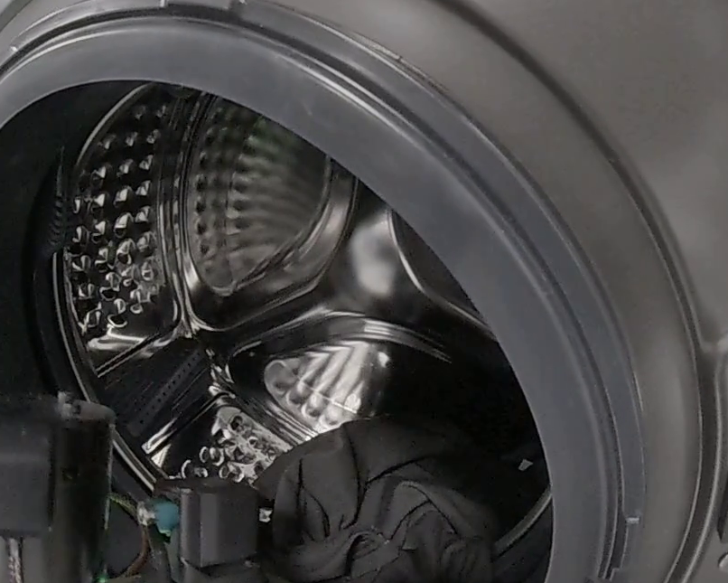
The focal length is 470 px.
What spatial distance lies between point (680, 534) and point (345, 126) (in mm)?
129

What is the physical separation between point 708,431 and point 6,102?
21.7 centimetres

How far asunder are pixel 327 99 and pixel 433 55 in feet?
0.075

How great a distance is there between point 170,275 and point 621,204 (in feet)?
1.586

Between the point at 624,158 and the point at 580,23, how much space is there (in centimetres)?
2.6

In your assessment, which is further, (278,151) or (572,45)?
(278,151)

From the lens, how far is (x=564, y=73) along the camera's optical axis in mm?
82

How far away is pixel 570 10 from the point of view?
76 millimetres

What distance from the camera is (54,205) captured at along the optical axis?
0.699 feet

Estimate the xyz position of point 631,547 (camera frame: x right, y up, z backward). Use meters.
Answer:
(0.072, -0.066, -0.103)

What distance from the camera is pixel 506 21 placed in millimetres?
82

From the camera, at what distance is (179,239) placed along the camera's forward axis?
488mm

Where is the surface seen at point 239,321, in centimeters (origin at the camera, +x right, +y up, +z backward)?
(-13.5, -3.1, -49.9)

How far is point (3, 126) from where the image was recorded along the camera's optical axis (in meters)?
0.129

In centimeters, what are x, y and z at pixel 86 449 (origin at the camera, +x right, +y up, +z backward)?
(-7.9, -4.3, -11.6)

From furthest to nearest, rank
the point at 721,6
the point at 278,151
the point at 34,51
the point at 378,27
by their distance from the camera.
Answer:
the point at 278,151, the point at 34,51, the point at 378,27, the point at 721,6

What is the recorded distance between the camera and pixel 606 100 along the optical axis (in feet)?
0.264

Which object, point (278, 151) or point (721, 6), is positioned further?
point (278, 151)

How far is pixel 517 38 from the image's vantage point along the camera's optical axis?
0.271ft

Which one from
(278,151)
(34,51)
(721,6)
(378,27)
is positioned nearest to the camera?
(721,6)

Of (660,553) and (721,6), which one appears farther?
(660,553)

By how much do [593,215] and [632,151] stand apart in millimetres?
15

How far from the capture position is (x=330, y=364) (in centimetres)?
48.5
